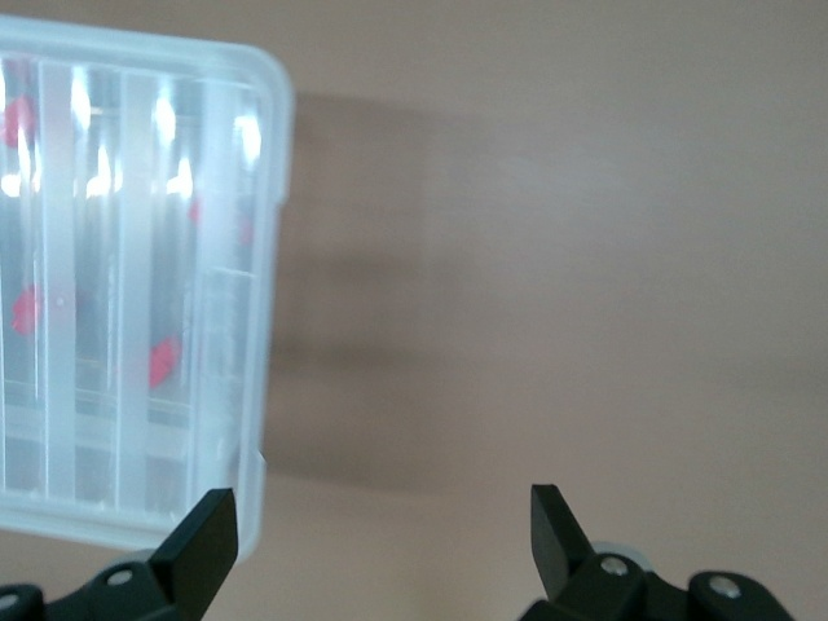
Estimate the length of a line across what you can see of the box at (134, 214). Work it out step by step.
True size: about 37.3 cm
Edge pixels: (108, 543), (149, 35)
Size in the image = sqrt((149 - 108)^2 + (543 - 35)^2) = 510 px
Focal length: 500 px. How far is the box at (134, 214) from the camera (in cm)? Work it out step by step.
Depth = focal length * true size / size in the image = 500 * 37.3 / 510 = 36.6 cm
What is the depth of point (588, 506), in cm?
55.6
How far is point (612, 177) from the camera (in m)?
0.502
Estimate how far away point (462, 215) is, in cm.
51.8
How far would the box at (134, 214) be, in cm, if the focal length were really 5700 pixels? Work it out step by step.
Depth = focal length * true size / size in the image = 5700 * 37.3 / 510 = 416.9 cm
